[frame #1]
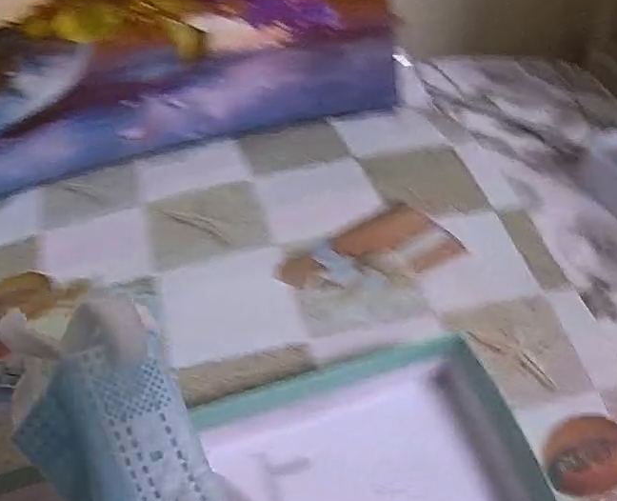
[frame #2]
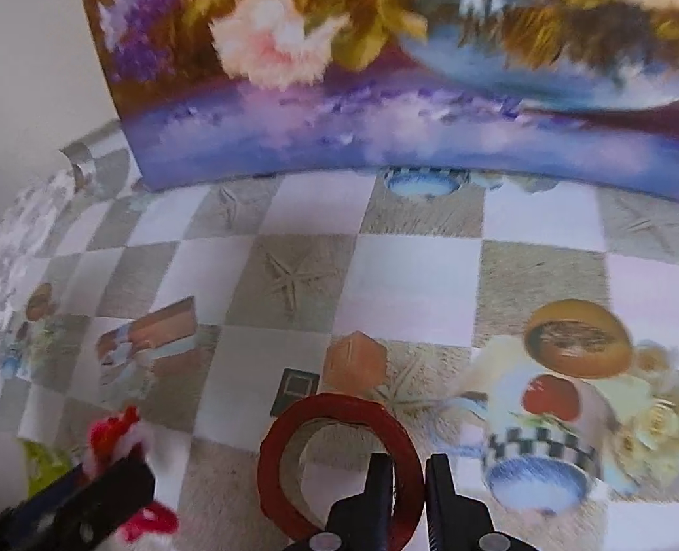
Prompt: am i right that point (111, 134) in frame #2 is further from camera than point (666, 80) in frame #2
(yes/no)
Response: Yes

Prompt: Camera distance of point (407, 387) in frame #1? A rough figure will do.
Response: 253 millimetres

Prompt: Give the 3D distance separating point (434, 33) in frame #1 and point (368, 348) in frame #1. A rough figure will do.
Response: 336 millimetres

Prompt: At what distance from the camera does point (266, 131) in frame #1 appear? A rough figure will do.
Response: 396 millimetres

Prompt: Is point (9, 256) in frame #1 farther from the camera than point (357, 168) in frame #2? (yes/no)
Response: Yes

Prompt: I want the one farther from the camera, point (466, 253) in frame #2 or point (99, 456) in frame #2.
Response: Point (466, 253) in frame #2

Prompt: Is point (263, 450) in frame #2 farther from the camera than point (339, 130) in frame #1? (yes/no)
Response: No

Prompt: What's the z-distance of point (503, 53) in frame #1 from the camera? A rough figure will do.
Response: 516 millimetres

